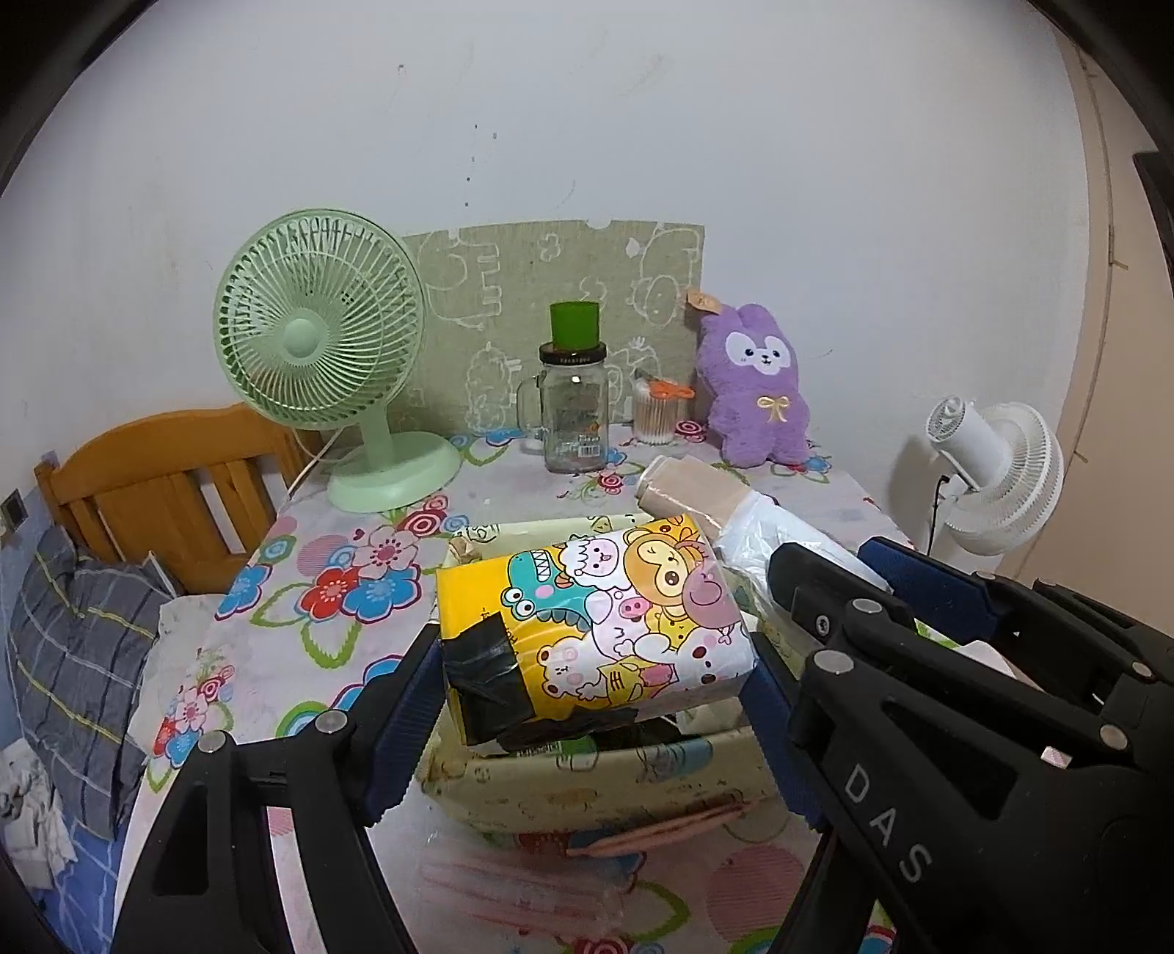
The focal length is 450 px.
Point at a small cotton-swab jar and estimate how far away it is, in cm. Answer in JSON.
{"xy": [658, 402], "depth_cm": 53.6}
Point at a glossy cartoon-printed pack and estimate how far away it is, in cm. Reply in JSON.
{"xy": [585, 634], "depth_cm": 10.4}
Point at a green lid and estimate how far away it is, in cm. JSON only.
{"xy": [572, 319], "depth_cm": 42.8}
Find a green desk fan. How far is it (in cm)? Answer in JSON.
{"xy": [320, 303], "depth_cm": 29.4}
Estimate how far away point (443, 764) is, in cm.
14.2
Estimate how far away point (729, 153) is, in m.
0.431
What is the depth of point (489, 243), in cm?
48.1
